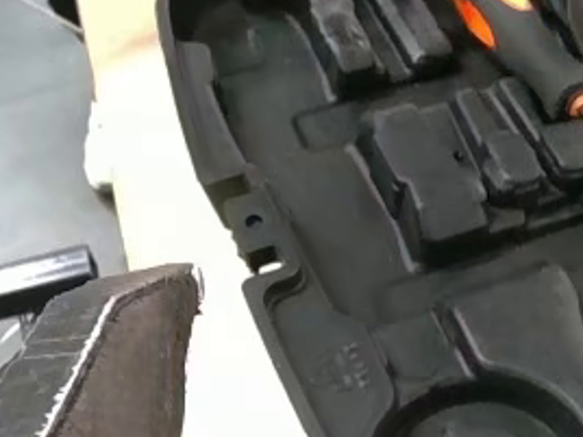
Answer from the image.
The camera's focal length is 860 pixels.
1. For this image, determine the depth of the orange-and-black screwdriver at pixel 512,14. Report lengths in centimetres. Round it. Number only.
28
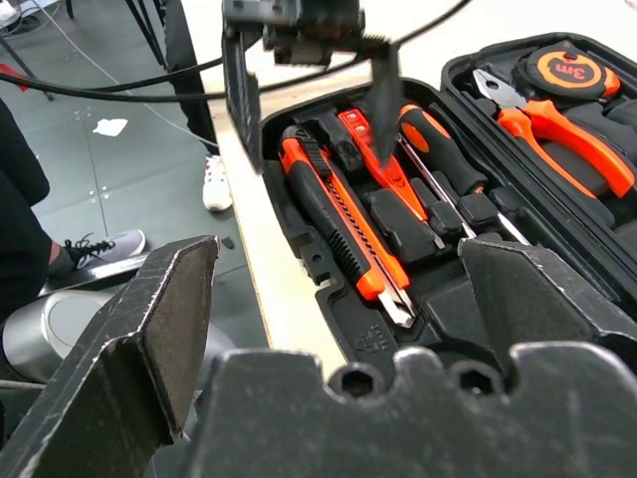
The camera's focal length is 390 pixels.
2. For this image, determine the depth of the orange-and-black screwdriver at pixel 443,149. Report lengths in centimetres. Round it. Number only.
25
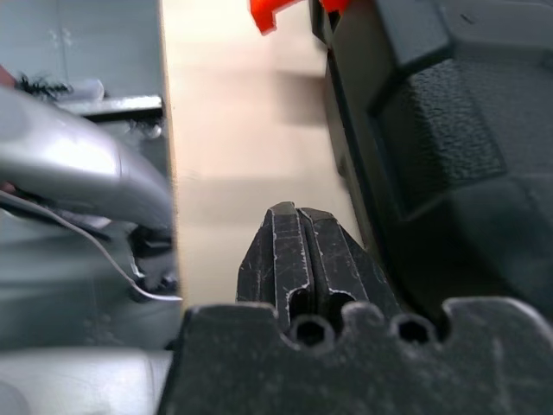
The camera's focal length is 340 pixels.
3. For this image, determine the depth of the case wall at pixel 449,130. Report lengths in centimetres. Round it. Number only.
8
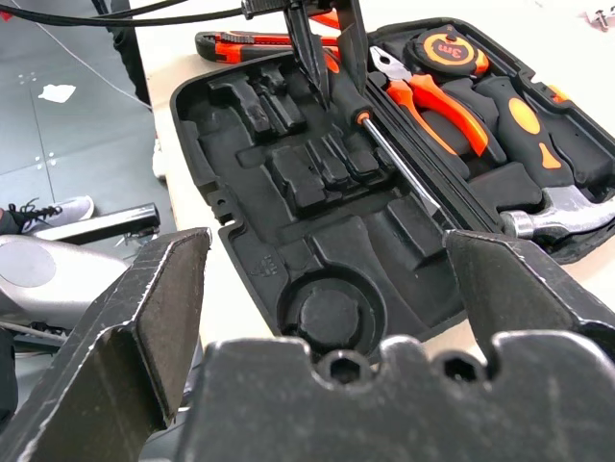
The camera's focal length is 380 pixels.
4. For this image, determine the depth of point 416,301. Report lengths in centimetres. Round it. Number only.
21
